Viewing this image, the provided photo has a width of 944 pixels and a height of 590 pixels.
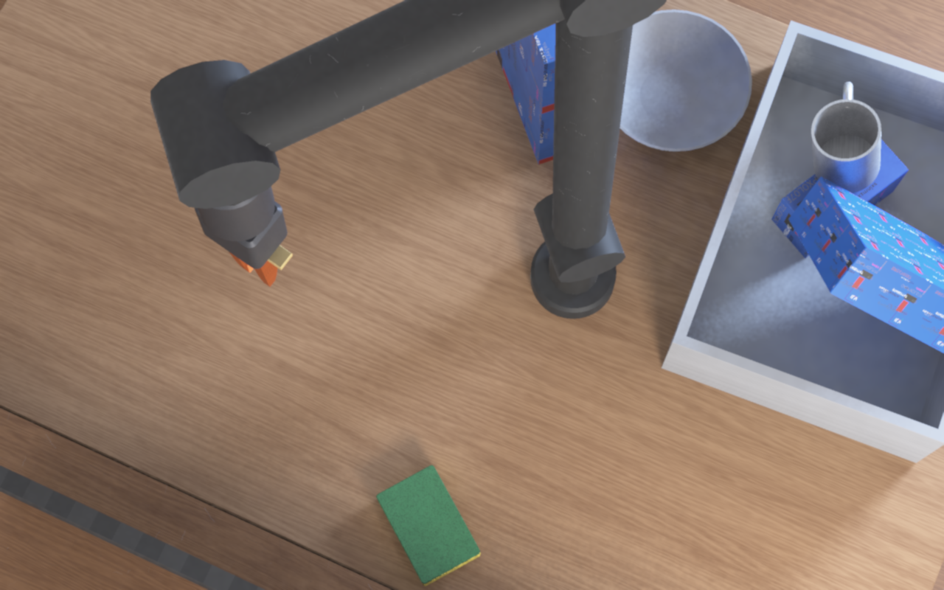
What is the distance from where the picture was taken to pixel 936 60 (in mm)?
2787

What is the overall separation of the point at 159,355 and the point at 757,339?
26.88 inches

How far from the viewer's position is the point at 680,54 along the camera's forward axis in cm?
185.3

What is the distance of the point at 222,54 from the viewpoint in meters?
1.87

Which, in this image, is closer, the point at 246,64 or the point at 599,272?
the point at 599,272

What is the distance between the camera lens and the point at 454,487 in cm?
172.4

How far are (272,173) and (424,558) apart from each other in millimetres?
690

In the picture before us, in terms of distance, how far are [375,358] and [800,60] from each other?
60.1cm

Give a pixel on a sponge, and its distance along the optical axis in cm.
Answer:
(428, 525), 168.4 cm

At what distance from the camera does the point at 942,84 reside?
1720mm

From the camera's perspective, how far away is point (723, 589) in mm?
1687

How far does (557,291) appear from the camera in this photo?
5.732ft

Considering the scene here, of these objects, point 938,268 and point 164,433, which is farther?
point 164,433

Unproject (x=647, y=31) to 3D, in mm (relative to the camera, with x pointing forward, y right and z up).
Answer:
(1837, 209, 313)

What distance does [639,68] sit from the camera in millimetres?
1851

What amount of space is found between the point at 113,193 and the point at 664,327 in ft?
2.18

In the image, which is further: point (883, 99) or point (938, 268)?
point (883, 99)

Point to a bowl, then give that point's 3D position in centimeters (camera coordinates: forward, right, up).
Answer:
(684, 82), at (184.7, 25.3, 25.4)

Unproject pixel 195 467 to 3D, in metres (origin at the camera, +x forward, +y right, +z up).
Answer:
(1.736, -0.311, -0.193)
